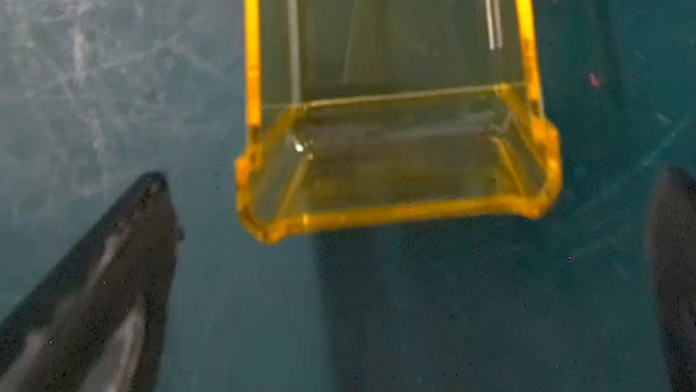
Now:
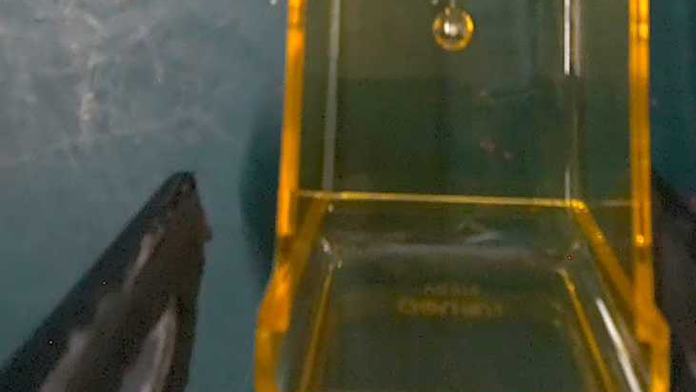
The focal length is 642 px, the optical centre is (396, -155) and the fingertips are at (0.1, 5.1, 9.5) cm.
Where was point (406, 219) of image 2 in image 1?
[353, 108]
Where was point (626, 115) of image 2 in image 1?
out of view
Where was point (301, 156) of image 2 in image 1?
[262, 62]
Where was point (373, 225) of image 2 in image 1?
[325, 114]
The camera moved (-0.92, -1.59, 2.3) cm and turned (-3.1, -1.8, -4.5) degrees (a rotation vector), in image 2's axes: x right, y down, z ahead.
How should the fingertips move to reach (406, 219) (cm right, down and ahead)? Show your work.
In image 1: (353, 108)
Lens distortion: small
Without the rotation = (353, 108) rotated by (3.1, 1.8, 4.5) degrees = (355, 65)
Shift in y = 65 - 219 = -154 px
Pixels from centre = 65 - (-155) = 220 px
Depth = (focal length * move down - pixels from centre * move ahead) / shift = (642 * (-1.59) - 220 * 2.3) / (-154) = (-1020.78 - 506) / (-154) = -1526.78 / (-154) = 9.9 cm
Right of the camera ≈ 0.1 cm
Down from the camera ≈ 5.4 cm
Offset = (right, down, depth) - fingertips = (0.1, 5.4, 9.9) - (0.1, 5.1, 9.5) = (0.0, 0.3, 0.4) cm
If I closed now, would that point be between the fingertips? yes
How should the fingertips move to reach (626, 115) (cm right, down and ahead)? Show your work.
In image 1: out of view, so can't triangulate
Estimated depth ≈ 8.8 cm
Right of the camera ≈ 3.1 cm
Down from the camera ≈ 3.4 cm
Offset = (right, down, depth) - fingertips = (3.1, 3.4, 8.8) - (0.1, 5.1, 9.5) = (3.0, -1.7, -0.7) cm
If I closed now, would that point be between the fingertips? no
